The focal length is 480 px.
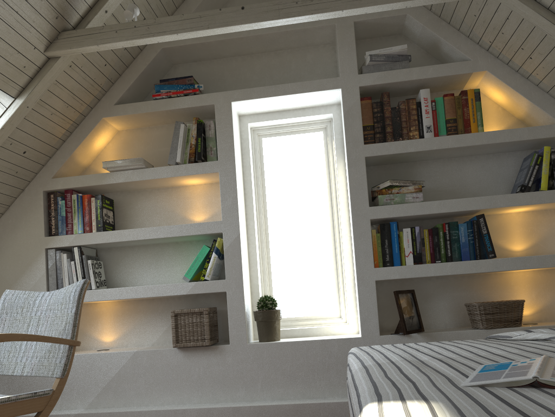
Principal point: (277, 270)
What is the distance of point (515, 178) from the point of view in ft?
8.56

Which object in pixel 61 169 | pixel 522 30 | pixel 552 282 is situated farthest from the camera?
pixel 61 169

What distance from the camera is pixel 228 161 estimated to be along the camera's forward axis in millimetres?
2606

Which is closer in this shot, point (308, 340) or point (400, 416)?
point (400, 416)

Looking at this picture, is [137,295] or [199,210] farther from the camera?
[199,210]

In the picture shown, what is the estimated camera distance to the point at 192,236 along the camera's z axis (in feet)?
8.70

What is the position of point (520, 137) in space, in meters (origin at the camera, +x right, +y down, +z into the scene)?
(1.23, -0.68, 2.42)

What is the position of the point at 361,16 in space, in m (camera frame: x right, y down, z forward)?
(0.45, -1.36, 2.56)

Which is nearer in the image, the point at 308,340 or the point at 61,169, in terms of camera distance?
the point at 308,340

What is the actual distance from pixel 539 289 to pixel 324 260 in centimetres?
118

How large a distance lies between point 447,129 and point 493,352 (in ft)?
4.80

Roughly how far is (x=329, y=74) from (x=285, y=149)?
495 millimetres

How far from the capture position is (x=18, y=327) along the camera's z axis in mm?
1792

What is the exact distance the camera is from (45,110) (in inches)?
96.4

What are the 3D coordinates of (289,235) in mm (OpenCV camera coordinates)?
(74, -211, 2907)

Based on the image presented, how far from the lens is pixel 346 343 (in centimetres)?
247

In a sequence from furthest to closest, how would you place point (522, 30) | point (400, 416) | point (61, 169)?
1. point (61, 169)
2. point (522, 30)
3. point (400, 416)

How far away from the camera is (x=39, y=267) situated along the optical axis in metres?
2.71

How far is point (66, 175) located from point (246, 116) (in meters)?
1.12

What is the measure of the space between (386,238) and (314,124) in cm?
86

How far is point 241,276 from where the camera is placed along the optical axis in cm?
256

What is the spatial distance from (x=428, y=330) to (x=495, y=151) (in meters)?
1.04

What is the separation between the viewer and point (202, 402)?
2551 millimetres
